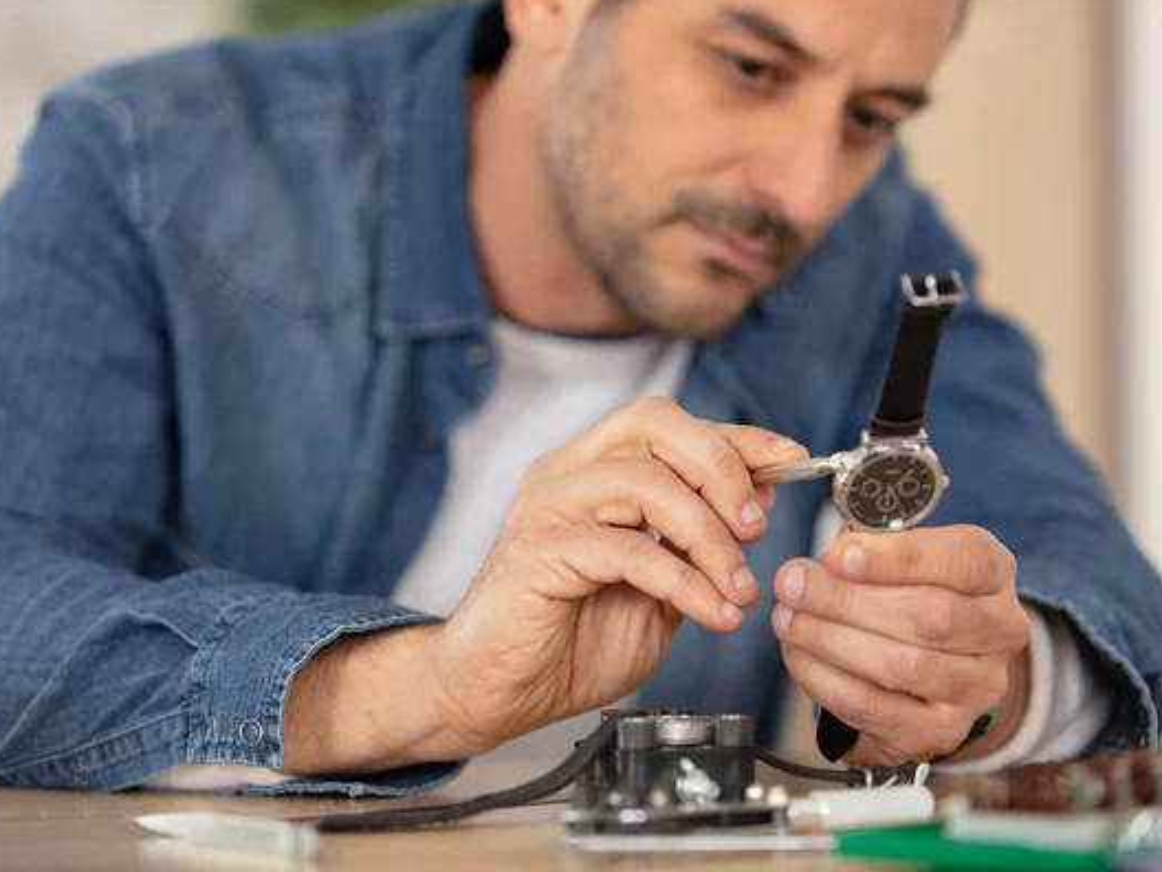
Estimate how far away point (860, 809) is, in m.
0.822
